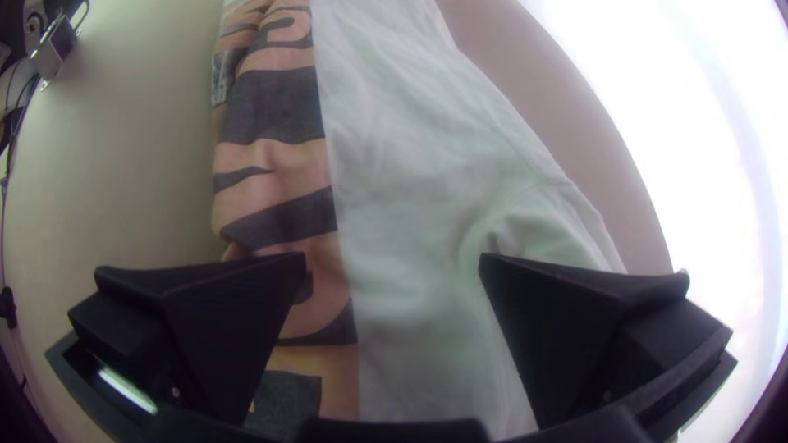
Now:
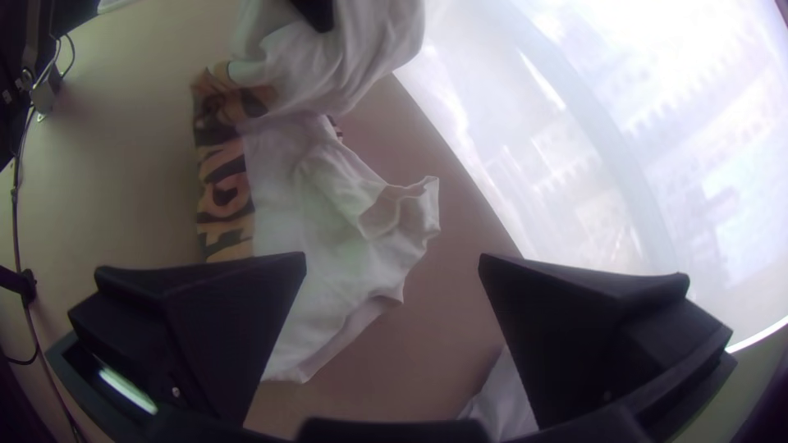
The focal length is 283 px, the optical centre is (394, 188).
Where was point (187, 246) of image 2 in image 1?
hidden
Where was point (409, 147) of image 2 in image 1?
[608, 179]
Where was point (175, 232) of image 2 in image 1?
hidden
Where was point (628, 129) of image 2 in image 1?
out of view
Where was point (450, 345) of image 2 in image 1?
out of view
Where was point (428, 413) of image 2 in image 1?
out of view
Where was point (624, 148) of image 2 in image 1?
out of view
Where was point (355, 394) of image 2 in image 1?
out of view
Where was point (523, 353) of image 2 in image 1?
on the gripper
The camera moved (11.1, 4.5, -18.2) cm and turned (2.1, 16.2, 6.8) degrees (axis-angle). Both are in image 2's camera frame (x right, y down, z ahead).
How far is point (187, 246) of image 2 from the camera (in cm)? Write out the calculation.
Match in image 1: hidden, so can't triangulate
Estimated depth ≈ 24.8 cm
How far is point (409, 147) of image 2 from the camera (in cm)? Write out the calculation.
Match in image 1: (608, 179)
Lens distortion: too large to triangulate
Estimated depth ≈ 43.9 cm
